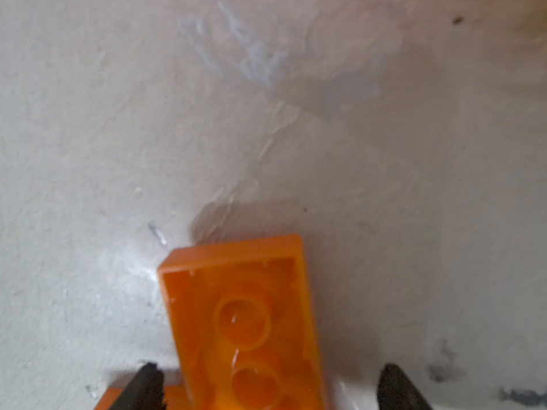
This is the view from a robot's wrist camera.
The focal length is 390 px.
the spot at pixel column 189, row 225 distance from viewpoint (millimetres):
97
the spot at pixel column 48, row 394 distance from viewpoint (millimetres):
118
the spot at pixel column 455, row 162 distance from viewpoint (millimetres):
85
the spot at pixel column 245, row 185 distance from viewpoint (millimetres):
92
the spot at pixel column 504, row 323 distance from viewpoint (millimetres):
94
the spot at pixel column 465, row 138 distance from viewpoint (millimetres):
83
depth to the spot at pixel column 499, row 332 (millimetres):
95
